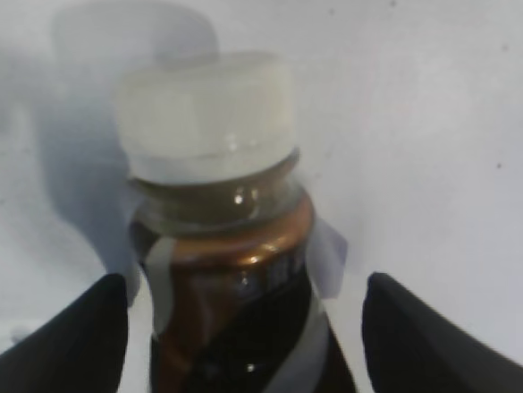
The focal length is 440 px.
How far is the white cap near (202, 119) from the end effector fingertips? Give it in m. 0.069 m.
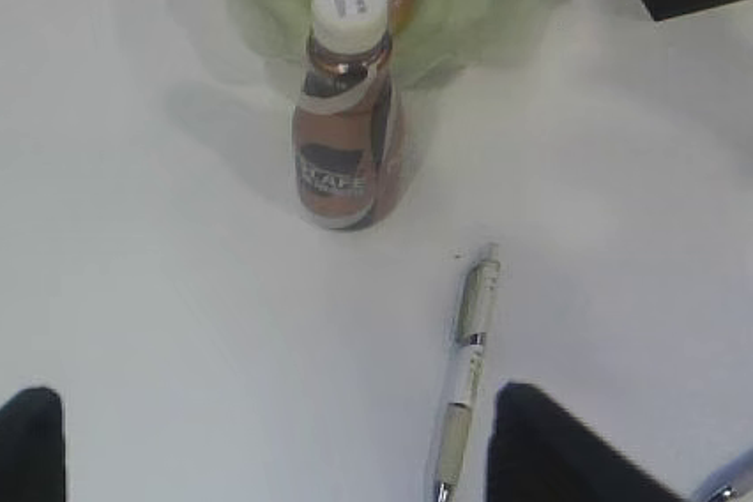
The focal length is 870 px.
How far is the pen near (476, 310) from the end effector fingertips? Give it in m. 0.351 m.
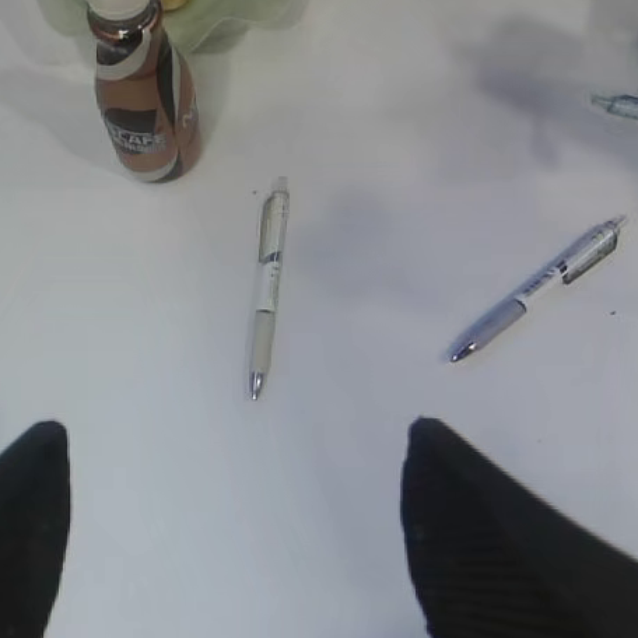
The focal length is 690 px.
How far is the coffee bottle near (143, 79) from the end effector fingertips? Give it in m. 0.285 m.
